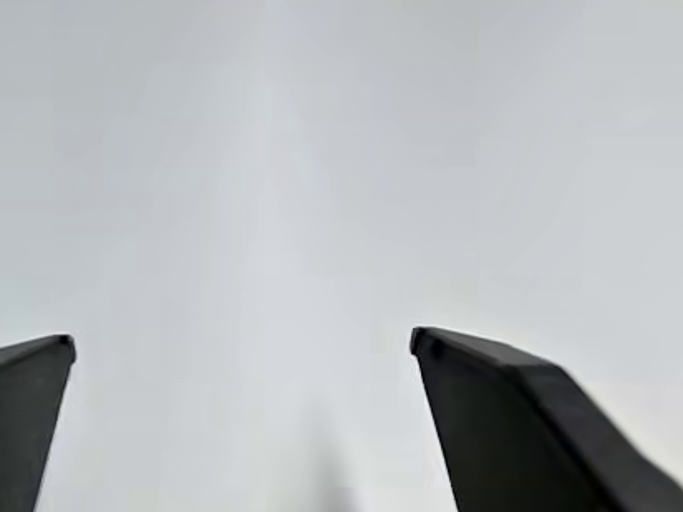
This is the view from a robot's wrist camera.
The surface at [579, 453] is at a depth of 6.1cm.
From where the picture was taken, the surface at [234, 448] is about 12.8cm away.
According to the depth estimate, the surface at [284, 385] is 14.2cm from the camera.
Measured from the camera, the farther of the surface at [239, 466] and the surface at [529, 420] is the surface at [239, 466].
